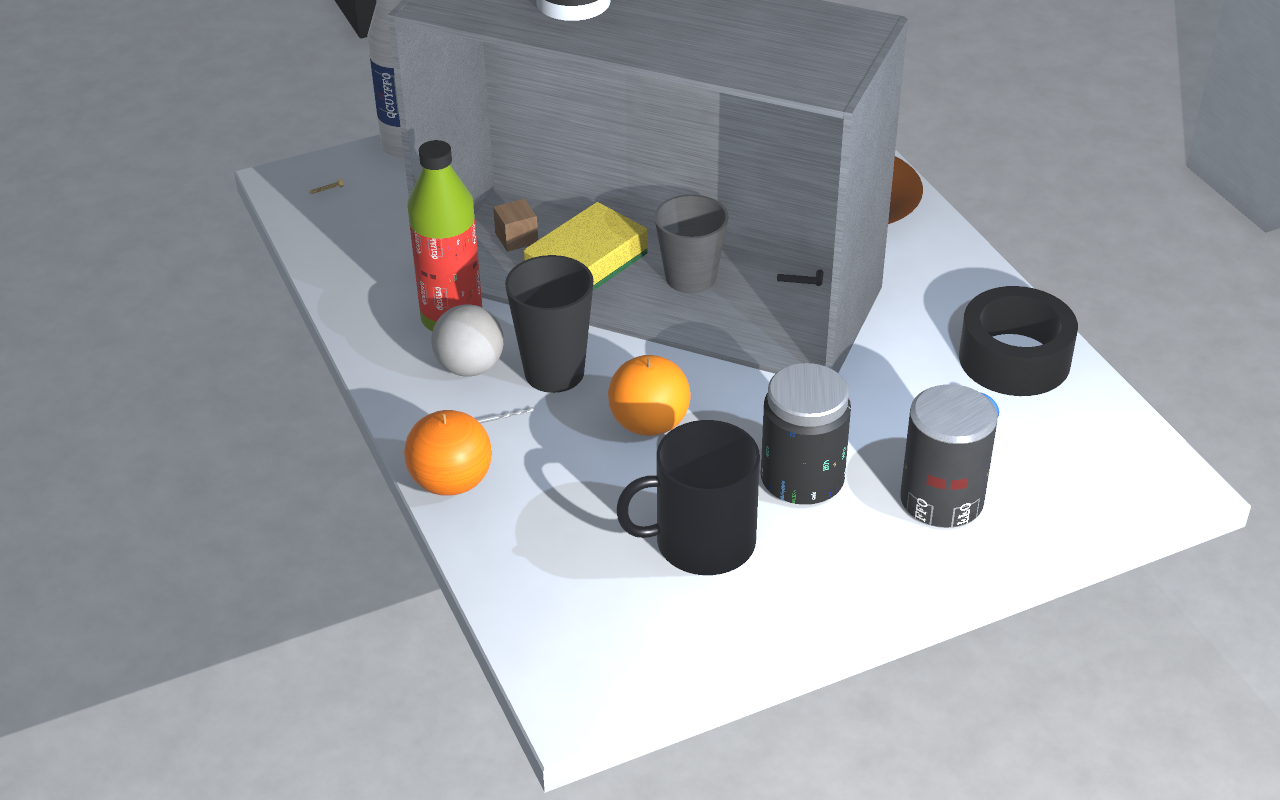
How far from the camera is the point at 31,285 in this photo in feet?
10.90

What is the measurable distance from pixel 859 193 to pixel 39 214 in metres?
2.26

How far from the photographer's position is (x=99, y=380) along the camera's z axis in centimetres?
313.0

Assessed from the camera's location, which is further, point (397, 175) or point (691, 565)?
point (397, 175)

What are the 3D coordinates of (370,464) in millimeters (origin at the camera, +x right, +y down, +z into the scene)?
(-432, 103, 2970)

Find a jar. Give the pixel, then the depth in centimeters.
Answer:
(805, 434), 158.4 centimeters

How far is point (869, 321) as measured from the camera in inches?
72.35

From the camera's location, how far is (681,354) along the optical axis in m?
1.80

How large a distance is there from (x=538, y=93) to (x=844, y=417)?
0.52 meters

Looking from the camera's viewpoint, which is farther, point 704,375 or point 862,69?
point 704,375

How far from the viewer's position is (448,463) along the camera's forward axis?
161.5 cm

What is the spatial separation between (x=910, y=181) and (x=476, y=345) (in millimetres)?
541

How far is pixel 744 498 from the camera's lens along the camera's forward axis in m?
1.54

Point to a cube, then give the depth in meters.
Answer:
(515, 224), 1.899 meters

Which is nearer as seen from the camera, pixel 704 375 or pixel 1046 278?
pixel 704 375

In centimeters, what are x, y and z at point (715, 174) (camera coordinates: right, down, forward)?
(7.6, -22.8, 186.9)

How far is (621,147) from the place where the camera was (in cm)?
189.4

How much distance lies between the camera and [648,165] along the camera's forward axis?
1895 millimetres

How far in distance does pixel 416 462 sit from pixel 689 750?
3.439 ft
